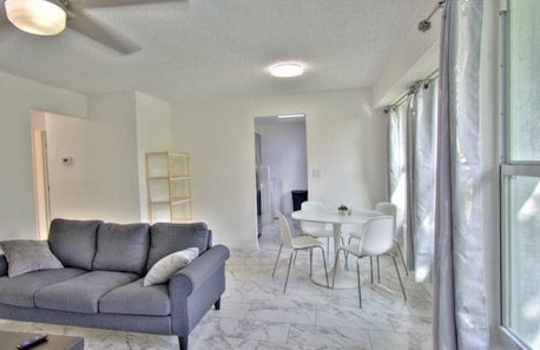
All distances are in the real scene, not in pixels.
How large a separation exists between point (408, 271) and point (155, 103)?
163 inches

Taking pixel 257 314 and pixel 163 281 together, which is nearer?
pixel 163 281

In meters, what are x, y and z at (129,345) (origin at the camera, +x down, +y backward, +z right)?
(1.28, -2.43, -1.06)

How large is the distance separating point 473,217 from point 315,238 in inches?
96.2

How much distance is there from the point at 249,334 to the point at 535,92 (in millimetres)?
2345

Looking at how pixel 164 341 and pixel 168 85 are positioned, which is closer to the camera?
pixel 164 341

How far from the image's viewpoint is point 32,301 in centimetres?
237

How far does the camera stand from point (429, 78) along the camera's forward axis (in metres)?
3.09

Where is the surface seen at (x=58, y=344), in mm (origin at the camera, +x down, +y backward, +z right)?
(872, -1643, -1089)

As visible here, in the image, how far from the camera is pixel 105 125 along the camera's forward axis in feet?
14.8

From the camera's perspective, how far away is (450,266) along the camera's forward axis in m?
1.62

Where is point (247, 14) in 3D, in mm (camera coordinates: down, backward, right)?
(-1097, -2262, -163)

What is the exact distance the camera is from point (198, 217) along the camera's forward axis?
5449 millimetres

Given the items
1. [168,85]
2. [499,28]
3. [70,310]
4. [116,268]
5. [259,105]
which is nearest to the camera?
[499,28]

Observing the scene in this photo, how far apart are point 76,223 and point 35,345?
1669mm

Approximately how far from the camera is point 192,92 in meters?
4.67

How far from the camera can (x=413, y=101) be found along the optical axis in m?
3.44

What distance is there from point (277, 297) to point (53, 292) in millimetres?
1948

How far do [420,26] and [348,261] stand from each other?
304 centimetres

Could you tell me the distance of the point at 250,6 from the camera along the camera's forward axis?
7.05ft

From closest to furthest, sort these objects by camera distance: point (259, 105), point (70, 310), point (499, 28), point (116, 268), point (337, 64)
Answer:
1. point (499, 28)
2. point (70, 310)
3. point (116, 268)
4. point (337, 64)
5. point (259, 105)

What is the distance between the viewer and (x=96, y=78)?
12.1 feet

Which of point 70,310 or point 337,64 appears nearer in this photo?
point 70,310
